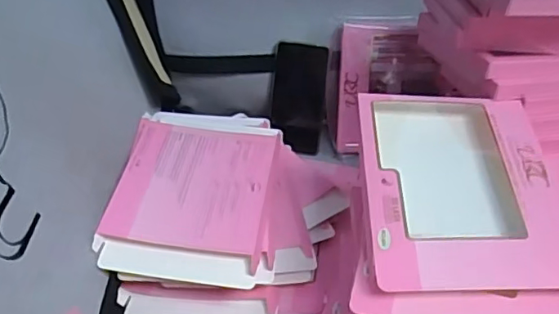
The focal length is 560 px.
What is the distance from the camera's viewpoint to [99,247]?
55.7 centimetres

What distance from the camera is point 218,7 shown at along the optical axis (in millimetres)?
758

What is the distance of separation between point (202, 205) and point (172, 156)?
8.4 centimetres

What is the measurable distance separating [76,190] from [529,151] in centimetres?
42.8

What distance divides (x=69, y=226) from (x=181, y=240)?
10.9 centimetres

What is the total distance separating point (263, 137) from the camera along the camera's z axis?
68.3cm

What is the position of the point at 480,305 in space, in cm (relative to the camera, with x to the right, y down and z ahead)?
(15.3, 11.3, 42.5)

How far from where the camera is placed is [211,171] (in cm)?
63.7

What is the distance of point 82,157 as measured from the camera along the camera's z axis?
0.570 m

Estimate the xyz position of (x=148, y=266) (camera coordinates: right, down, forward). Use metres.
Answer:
(-0.132, 0.111, 0.561)

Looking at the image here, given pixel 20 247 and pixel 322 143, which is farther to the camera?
pixel 322 143

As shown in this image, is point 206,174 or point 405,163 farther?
point 206,174

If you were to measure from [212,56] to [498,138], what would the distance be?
422mm

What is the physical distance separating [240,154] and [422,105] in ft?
0.727

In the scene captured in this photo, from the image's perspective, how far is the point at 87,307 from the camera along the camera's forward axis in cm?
51.7

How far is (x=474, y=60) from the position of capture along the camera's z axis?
0.558 m

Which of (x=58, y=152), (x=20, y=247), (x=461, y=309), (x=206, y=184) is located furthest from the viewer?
(x=206, y=184)

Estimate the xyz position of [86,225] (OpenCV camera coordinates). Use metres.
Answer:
(-0.190, 0.067, 0.549)

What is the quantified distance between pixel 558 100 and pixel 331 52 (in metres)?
0.305

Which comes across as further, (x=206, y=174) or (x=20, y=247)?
(x=206, y=174)

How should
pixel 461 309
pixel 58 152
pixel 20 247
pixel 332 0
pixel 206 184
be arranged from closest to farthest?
pixel 461 309 → pixel 20 247 → pixel 58 152 → pixel 206 184 → pixel 332 0

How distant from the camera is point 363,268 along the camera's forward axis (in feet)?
1.468

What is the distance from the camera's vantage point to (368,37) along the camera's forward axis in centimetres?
76.6
